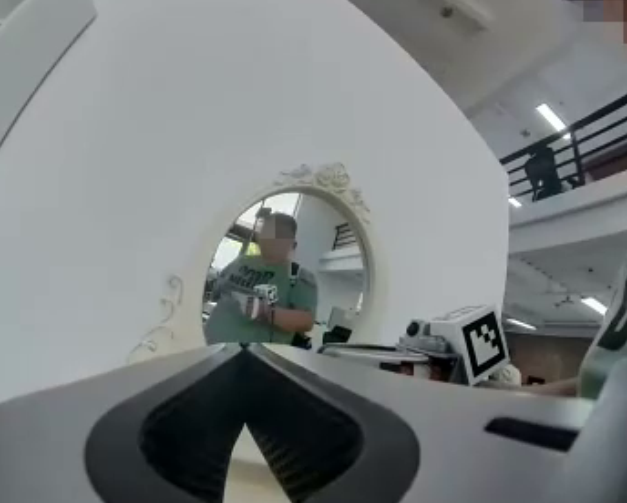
Operator: Distance of point (334,256) from the lens? Report lengths in m.
Robot: 0.799 m
Operator: Given 0.22 m, is point (86,323) nearer the camera than that?
Robot: No
Operator: From where the camera is, is point (301,261) the more distant one compared to point (467,179)?
Robot: No
Operator: How much extra depth does point (443,17) have over point (328,148)? Report lengths in m.
Robot: 2.775 m
Operator: Please determine how far apart point (61,184) and point (86,323) are. Report lengths in m.
Robot: 0.374 m
Operator: What's the distance to point (61,184) from the camera position? Report lengths in m.
Robot: 0.513 m
